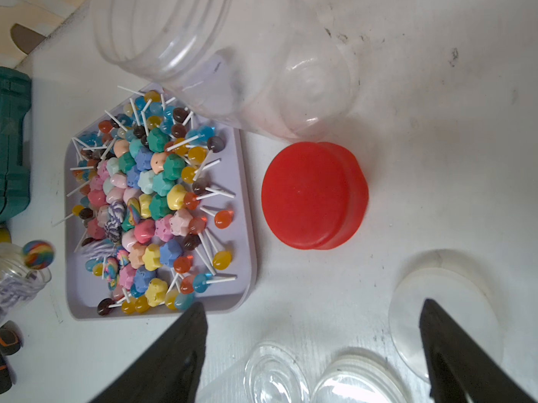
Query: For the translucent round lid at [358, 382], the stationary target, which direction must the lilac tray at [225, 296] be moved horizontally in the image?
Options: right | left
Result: right
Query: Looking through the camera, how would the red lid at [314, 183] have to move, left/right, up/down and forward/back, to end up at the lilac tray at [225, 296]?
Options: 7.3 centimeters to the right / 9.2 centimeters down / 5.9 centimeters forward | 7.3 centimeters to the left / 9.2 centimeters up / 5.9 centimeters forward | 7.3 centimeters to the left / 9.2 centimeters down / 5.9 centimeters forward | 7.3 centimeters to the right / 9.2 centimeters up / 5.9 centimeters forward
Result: 7.3 centimeters to the left / 9.2 centimeters down / 5.9 centimeters forward
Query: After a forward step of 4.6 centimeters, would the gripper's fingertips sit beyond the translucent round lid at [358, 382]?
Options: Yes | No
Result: Yes
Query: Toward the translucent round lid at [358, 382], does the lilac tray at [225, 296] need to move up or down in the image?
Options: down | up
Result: down
